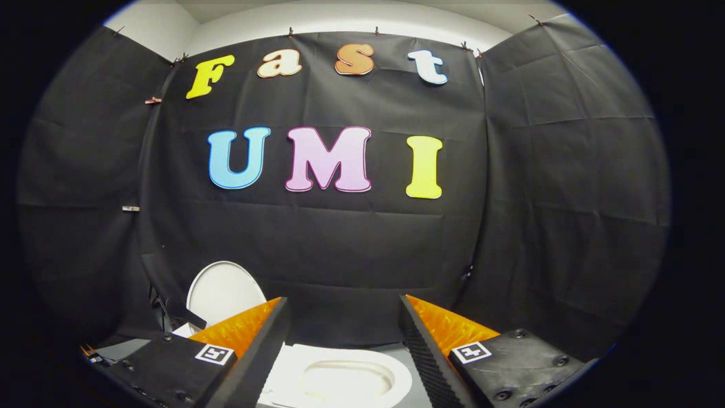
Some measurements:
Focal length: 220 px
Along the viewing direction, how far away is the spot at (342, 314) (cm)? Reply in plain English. Measured from the camera, the spot at (342, 314) is 99 cm away.
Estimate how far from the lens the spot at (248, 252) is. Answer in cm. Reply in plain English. From where the picture was taken, the spot at (248, 252) is about 95 cm away.
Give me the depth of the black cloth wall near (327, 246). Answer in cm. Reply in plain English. The distance between the lens and the black cloth wall near (327, 246) is 96 cm.
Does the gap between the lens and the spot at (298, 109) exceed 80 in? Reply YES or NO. NO
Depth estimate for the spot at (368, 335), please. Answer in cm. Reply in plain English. The spot at (368, 335) appears at a camera distance of 100 cm.
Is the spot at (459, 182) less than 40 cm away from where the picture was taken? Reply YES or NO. NO
